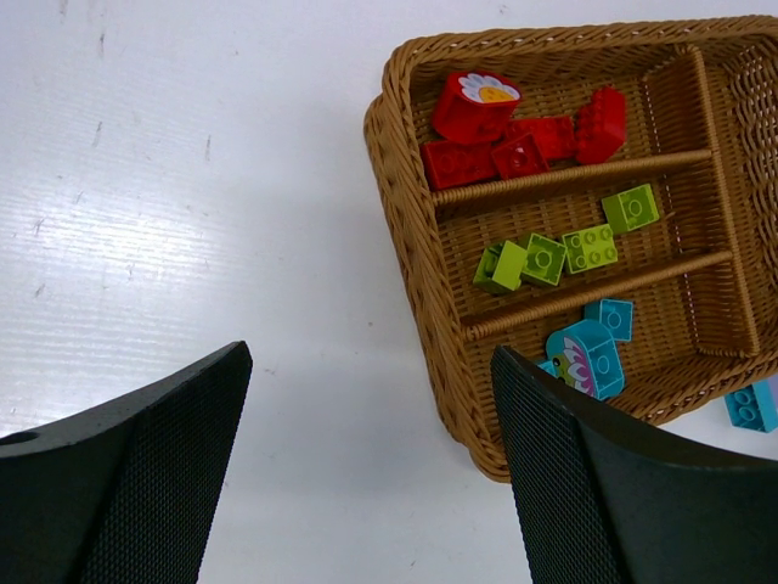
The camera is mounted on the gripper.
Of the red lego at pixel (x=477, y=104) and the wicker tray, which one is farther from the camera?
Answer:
wicker tray
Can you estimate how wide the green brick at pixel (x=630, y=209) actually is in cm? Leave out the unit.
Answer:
4.0
